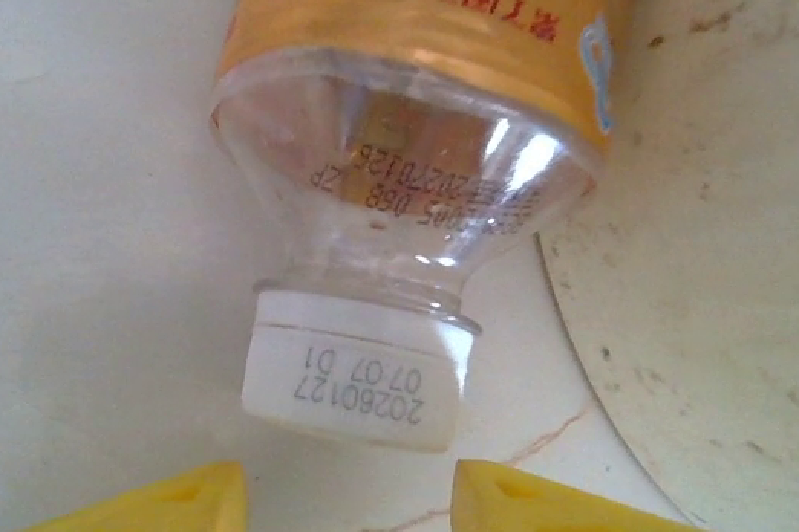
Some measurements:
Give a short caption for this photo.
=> Capped plastic bottle near a gripper
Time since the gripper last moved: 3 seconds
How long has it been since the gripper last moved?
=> It has been 3 seconds since the gripper last moved.
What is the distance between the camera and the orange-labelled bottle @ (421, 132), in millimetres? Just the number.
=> 70
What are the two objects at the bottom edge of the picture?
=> Yellow gripper fingers
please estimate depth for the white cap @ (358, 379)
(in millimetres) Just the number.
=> 71
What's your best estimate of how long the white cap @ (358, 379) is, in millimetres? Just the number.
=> 28
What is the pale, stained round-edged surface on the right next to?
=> It is next to the plastic bottle.
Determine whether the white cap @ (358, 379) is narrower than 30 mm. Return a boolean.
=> true
